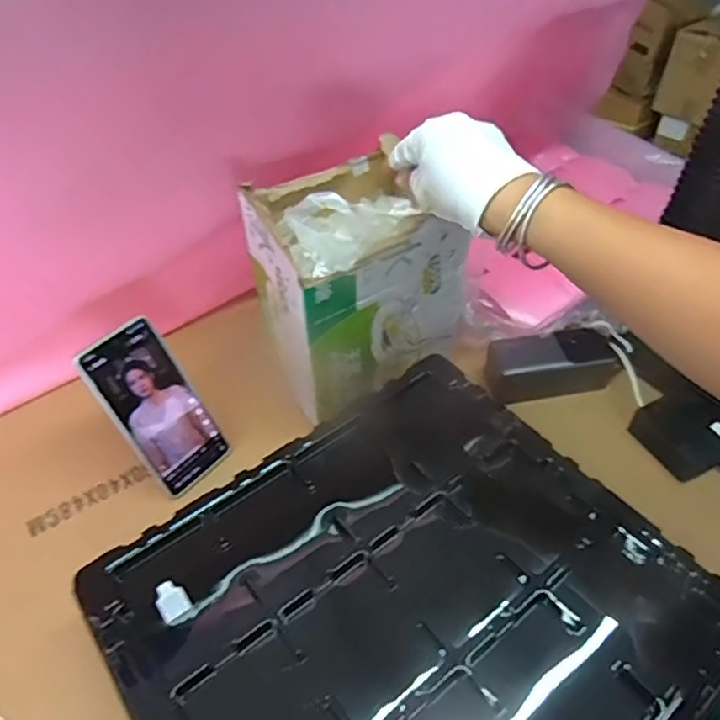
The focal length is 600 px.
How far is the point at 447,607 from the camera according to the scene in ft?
1.828

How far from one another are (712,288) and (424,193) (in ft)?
0.685

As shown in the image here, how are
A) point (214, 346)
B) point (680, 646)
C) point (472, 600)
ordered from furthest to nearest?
point (214, 346) → point (472, 600) → point (680, 646)

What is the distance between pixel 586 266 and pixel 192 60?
491 mm

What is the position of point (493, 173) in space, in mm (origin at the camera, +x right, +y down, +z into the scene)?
(99, -139, 447)

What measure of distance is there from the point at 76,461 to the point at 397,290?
0.449m

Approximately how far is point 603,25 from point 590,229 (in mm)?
595

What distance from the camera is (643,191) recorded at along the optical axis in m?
0.839

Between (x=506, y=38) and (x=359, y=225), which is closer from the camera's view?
(x=359, y=225)

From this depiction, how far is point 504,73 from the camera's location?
821mm

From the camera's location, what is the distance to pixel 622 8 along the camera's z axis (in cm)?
83.3

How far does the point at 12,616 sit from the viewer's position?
0.608 meters

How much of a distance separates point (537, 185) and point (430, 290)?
0.602 feet

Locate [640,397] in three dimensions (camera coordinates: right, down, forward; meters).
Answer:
(0.292, 0.039, 0.625)

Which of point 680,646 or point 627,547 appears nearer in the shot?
point 680,646

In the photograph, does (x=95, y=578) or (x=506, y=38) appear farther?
(x=506, y=38)

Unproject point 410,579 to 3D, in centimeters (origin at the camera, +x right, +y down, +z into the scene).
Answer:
(4.7, 20.8, 56.7)

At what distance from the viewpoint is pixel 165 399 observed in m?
0.576

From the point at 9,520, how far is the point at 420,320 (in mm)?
501

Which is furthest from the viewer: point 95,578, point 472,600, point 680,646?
point 472,600

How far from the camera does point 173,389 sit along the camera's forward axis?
1.905 ft

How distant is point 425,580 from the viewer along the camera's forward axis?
0.567 metres

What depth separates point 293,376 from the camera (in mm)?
678
